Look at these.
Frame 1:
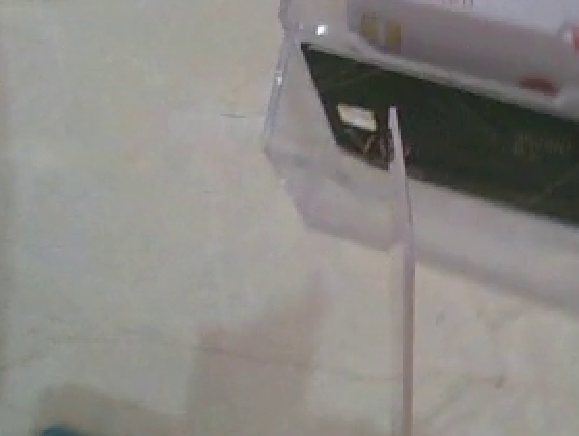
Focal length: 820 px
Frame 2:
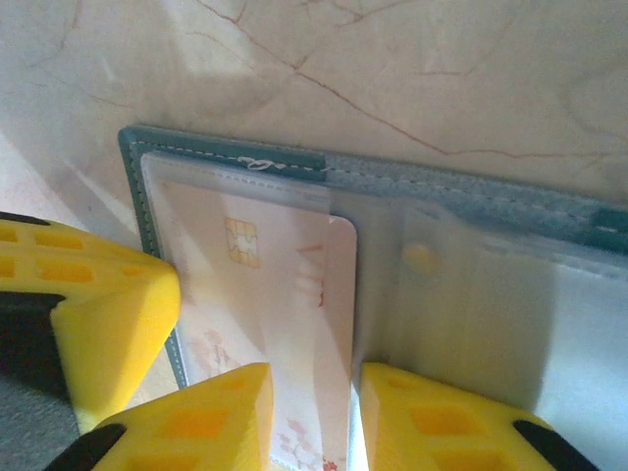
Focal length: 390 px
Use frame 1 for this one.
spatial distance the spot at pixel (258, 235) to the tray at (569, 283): 0.104 meters.
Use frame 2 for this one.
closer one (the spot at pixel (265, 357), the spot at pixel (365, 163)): The spot at pixel (365, 163).
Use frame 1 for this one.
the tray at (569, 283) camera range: 0.235 meters.
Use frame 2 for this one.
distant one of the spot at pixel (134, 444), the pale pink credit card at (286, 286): The pale pink credit card at (286, 286).
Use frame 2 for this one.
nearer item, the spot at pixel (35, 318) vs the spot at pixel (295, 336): The spot at pixel (35, 318).
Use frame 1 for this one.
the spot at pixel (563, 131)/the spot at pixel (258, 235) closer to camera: The spot at pixel (563, 131).
